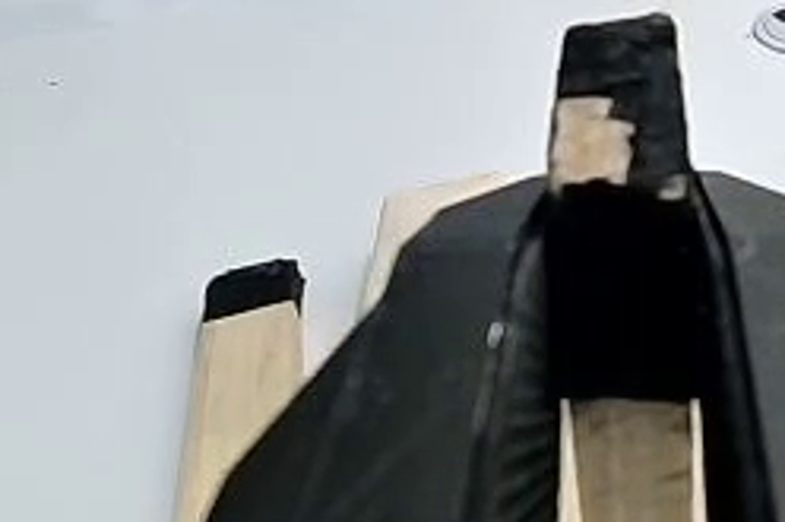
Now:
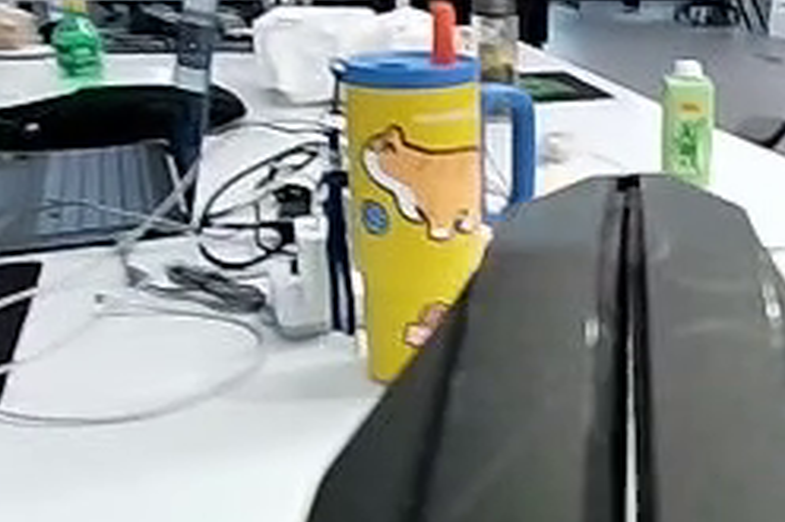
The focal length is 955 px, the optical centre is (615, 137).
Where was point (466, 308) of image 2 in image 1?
on the gripper
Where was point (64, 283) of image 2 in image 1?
out of view
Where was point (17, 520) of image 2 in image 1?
out of view
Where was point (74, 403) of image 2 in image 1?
out of view
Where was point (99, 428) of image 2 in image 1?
out of view
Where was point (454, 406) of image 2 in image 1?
on the gripper
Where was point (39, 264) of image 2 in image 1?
out of view
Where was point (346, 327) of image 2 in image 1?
out of view
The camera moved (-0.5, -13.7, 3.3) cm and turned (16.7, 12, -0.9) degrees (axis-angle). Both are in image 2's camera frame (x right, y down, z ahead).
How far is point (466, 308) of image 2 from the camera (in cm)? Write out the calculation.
Match in image 1: it moves with the camera, so can't triangulate
Depth by eye ≈ 7.3 cm
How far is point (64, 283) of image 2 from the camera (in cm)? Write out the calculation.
Match in image 1: out of view, so can't triangulate
Depth by eye ≈ 77.0 cm
